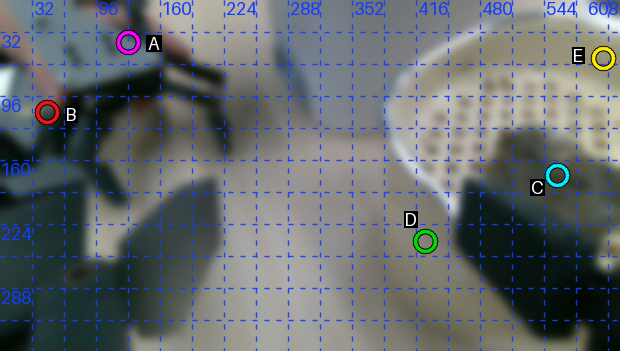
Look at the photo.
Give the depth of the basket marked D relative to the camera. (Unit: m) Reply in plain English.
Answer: Roughly 0.143 m from the viewpoint.
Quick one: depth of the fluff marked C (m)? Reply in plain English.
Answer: The fluff marked C sits about 0.136 m away.
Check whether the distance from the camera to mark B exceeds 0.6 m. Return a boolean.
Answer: True
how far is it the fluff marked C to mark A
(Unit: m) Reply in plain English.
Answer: Roughly 0.252 m in a straight line.
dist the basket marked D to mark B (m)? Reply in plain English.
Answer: It comes to 1.694 m.
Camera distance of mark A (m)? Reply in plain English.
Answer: Its depth is about 0.206 m.
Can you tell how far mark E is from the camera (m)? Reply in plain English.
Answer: 0.163 m, roughly.
